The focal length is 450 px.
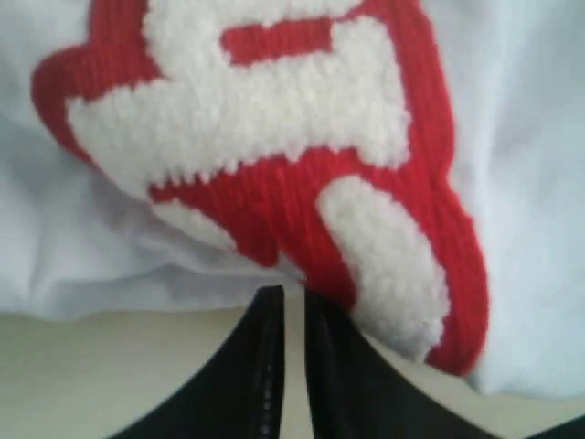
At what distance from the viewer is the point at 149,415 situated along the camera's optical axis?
2.53 inches

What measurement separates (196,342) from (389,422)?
128 mm

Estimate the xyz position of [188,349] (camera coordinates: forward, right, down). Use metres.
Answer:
(0.178, -0.040, 0.059)

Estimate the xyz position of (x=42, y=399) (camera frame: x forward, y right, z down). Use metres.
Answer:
(0.176, -0.096, 0.077)

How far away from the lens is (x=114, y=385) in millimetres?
179

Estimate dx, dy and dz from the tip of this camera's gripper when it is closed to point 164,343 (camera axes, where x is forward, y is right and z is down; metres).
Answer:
(0.054, -0.050, 0.024)

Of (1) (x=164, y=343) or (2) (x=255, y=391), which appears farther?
(1) (x=164, y=343)

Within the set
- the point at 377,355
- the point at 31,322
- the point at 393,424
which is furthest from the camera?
the point at 31,322

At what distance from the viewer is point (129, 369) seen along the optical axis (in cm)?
17.7

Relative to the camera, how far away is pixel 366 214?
0.293 feet

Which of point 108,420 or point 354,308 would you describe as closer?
point 354,308

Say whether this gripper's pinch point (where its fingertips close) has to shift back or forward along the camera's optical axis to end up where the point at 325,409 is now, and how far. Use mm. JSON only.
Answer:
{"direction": "back", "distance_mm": 37}

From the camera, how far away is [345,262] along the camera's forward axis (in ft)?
0.302

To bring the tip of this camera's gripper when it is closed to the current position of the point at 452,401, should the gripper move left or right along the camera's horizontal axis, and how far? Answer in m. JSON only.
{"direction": "right", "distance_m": 0.076}

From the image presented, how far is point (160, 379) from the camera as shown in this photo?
0.182m

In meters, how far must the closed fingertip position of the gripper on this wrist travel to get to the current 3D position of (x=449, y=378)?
0.126

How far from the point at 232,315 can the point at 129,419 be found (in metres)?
0.066

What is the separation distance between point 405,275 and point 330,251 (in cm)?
1.6

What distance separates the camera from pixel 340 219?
90mm

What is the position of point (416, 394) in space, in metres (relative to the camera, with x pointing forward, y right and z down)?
(0.070, 0.019, 0.030)

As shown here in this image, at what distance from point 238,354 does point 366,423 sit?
1.17 inches

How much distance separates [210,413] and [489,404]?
0.683 ft

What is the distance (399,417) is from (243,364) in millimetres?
29

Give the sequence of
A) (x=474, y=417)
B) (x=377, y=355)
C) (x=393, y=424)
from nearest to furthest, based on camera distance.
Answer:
1. (x=393, y=424)
2. (x=377, y=355)
3. (x=474, y=417)

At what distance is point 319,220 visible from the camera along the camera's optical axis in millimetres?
90

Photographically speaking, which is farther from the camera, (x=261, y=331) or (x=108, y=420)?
(x=108, y=420)

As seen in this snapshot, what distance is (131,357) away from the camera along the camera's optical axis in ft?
0.571
